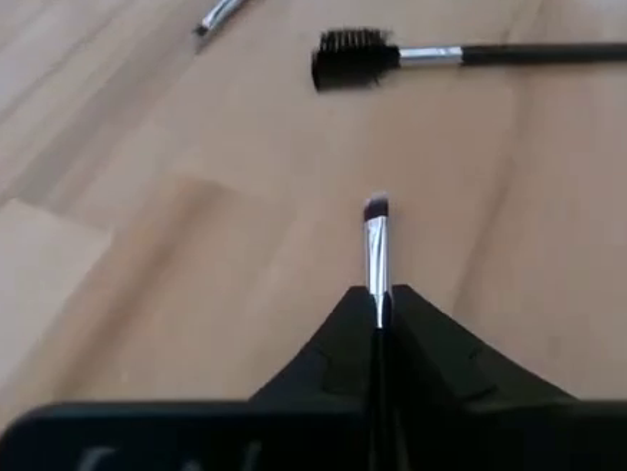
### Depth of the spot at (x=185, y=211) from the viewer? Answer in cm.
The spot at (x=185, y=211) has a depth from the camera of 11.3 cm.

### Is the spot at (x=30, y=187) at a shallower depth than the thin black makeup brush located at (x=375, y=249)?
No

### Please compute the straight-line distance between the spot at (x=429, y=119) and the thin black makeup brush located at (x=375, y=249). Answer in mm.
A straight line from the spot at (x=429, y=119) to the thin black makeup brush located at (x=375, y=249) would be 38 mm long.

